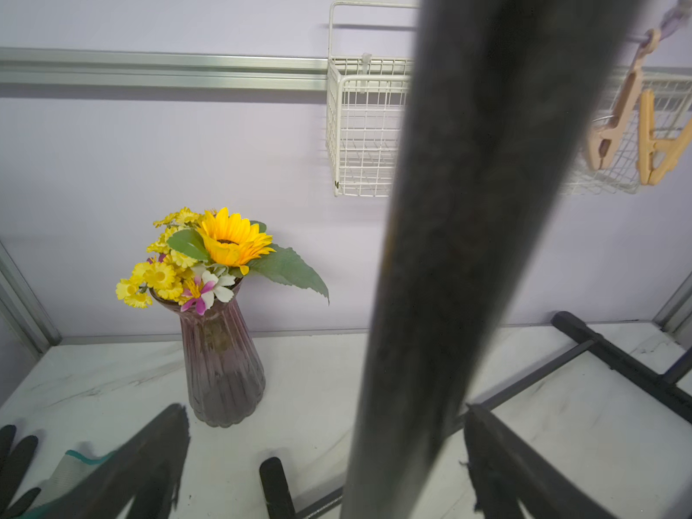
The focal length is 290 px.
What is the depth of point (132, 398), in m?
0.425
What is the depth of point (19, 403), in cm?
41.5
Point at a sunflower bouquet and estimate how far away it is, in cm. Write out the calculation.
Location: (213, 247)
Edges: (222, 301), (223, 208)
Size in pixels = sqrt((223 - 222)^2 + (301 - 208)^2) = 93 px
Real size ≈ 8.4 cm
Depth = focal length * real size / size in pixels = 290 * 8.4 / 93 = 26.2 cm
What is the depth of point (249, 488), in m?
0.339
